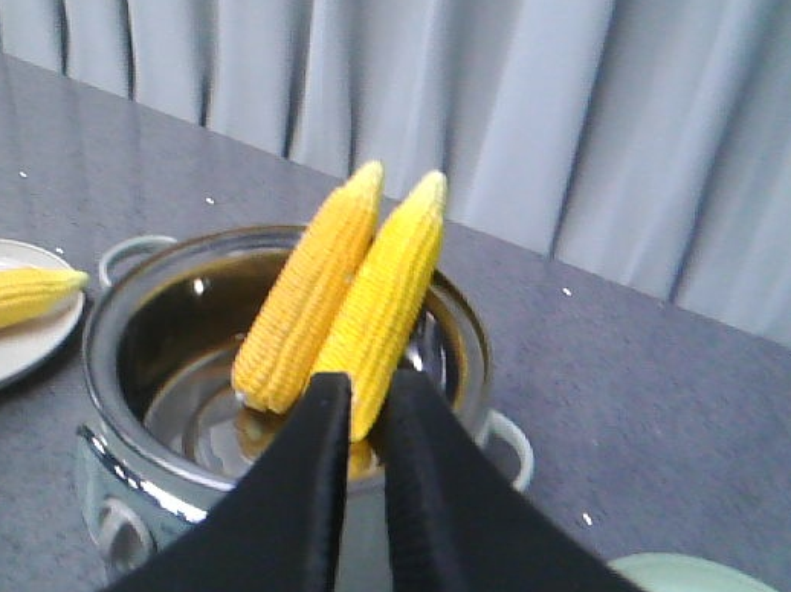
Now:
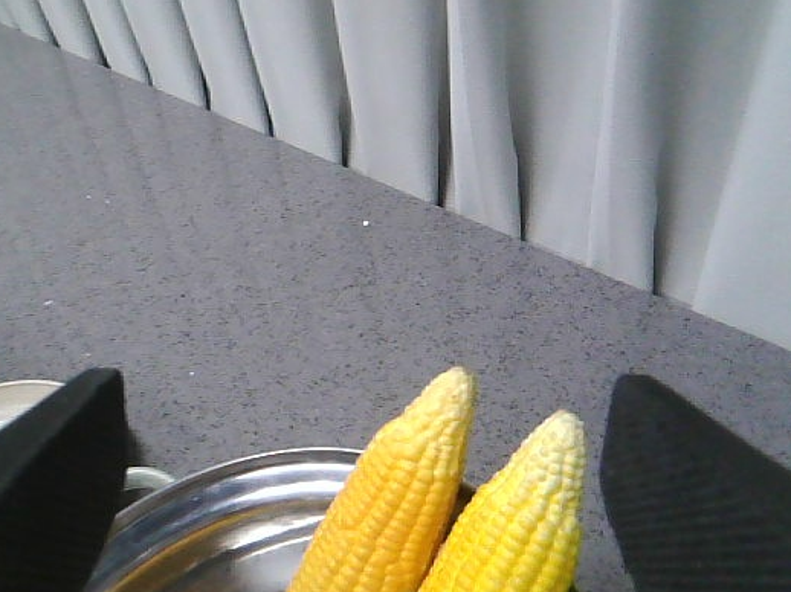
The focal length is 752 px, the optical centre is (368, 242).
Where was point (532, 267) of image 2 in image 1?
hidden
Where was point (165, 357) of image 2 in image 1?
[81, 236]
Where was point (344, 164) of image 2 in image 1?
[202, 125]
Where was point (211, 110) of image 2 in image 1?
[68, 76]
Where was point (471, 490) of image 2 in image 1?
[377, 235]
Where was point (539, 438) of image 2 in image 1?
[426, 181]
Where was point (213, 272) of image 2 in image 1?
[107, 186]
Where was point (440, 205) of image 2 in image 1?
[286, 158]
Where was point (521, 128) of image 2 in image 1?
[356, 98]
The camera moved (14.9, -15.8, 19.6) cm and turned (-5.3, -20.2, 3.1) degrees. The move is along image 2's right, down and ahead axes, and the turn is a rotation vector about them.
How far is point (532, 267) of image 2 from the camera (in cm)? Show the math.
Match in image 1: hidden, so can't triangulate
Depth by eye: about 61.2 cm
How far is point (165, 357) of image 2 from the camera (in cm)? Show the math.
Match in image 1: (81, 236)
Lens distortion: small
Without the rotation = (81, 236) rotated by (5.3, 20.2, -3.1) degrees = (357, 176)
Disparity in x = 357 - 165 = 192 px
Pixels from centre = 357 - 368 = -11 px
Depth = (focal length * move right - pixels from centre * move ahead) / disparity = (752 * 14.9 - (-11) * 19.6) / 192 = (11204.8 - (-215.6)) / 192 = 11420.4 / 192 = 59.5 cm
